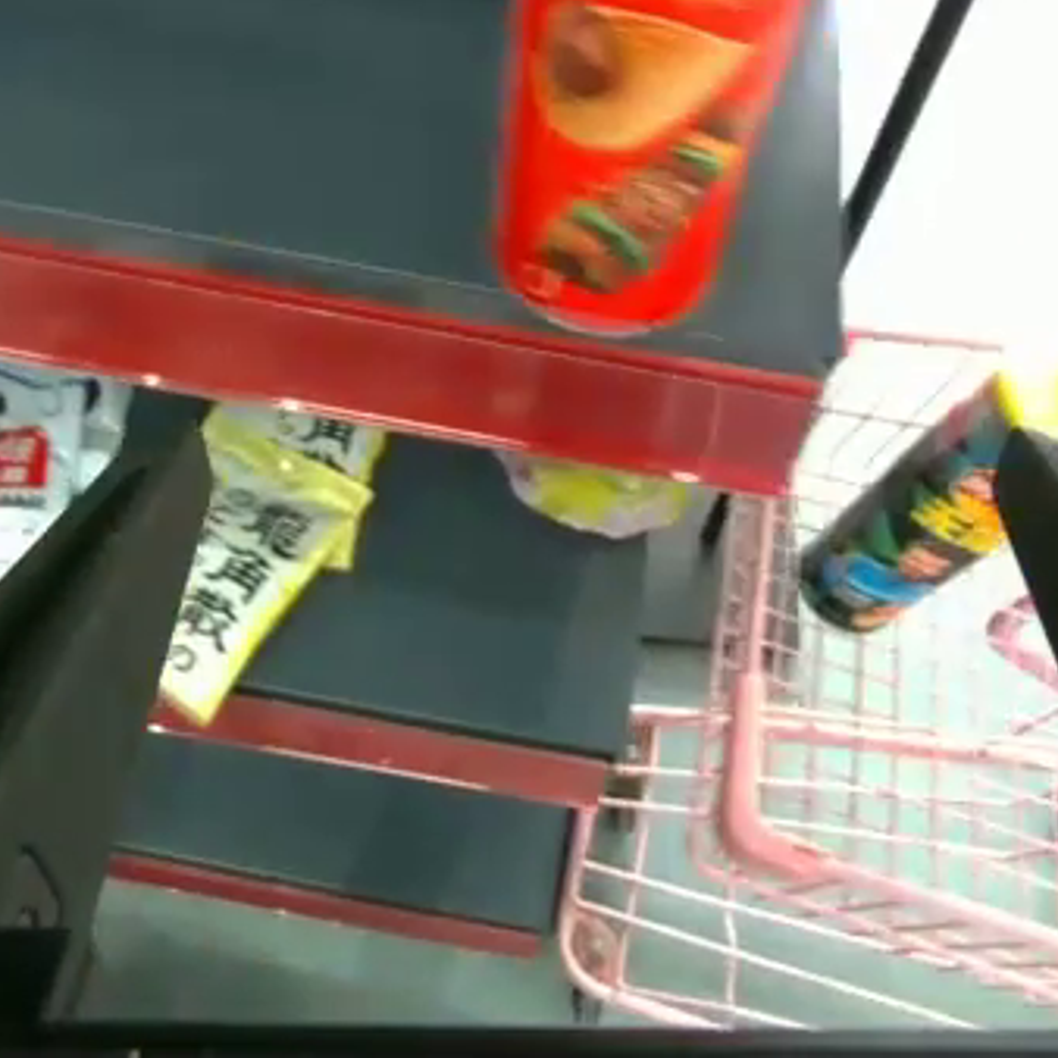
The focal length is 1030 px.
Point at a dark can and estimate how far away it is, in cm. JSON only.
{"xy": [934, 518], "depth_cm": 50.8}
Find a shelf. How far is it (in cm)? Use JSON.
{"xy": [148, 261], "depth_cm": 29.6}
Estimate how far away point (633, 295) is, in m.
0.273
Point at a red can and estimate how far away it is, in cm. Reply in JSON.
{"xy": [652, 120], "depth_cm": 22.3}
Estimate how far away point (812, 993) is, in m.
1.069
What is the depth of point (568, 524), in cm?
73.5
